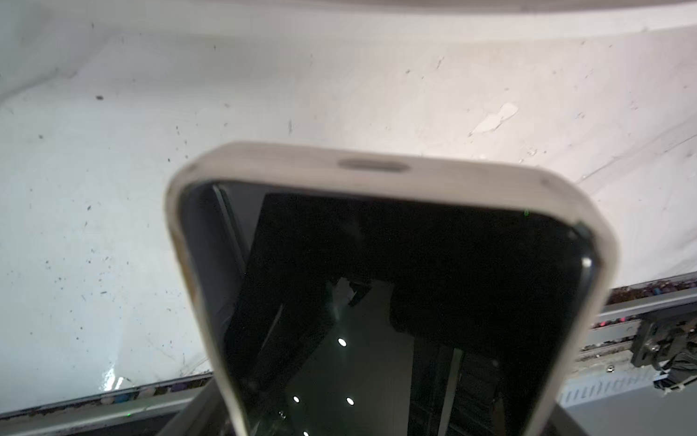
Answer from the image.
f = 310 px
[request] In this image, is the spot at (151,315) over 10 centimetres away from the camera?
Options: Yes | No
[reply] Yes
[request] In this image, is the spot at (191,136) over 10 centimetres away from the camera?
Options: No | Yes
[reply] Yes
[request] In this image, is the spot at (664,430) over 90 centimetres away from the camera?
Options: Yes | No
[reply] No
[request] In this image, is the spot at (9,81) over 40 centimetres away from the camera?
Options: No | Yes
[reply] No
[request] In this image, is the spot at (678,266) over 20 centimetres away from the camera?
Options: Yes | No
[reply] Yes
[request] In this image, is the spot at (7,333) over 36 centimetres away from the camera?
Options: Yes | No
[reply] No
